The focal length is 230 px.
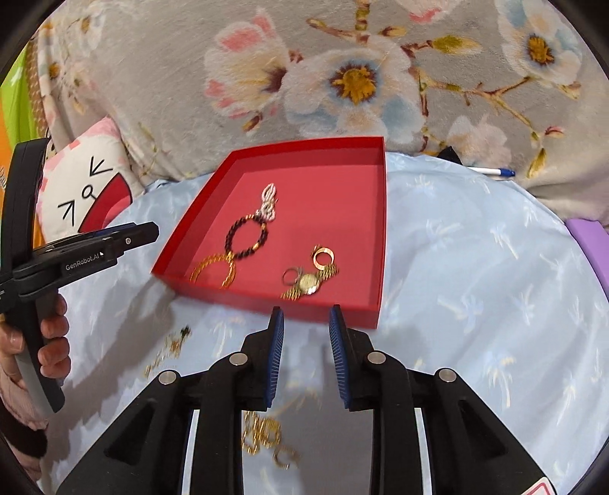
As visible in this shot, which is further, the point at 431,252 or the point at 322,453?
the point at 431,252

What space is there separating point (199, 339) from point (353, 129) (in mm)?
373

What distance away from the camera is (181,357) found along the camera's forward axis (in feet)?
0.65

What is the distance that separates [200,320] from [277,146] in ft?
0.87

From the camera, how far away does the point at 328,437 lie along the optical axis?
0.435 feet

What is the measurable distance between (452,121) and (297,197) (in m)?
0.28

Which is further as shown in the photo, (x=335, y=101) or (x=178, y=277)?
(x=335, y=101)

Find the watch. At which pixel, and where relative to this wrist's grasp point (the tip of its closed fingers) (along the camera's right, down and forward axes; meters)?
(310,284), offset (0.003, -0.010, 0.094)

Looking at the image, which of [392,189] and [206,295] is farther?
[392,189]

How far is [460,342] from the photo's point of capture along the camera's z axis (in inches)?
6.32

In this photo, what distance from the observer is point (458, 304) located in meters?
0.19

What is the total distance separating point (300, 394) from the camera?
161mm

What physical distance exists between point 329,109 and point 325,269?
0.863 feet

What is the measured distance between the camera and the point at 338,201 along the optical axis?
0.29 m

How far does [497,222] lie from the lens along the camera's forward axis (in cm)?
21.7

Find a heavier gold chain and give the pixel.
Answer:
(266, 437)

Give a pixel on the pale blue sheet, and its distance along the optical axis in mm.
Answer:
[475, 266], 202 mm

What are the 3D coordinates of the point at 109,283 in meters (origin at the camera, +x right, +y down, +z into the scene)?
(-0.344, 0.048, 0.303)

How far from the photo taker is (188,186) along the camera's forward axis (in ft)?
1.49

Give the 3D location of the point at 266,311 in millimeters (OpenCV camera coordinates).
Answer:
(-36, 51, 210)
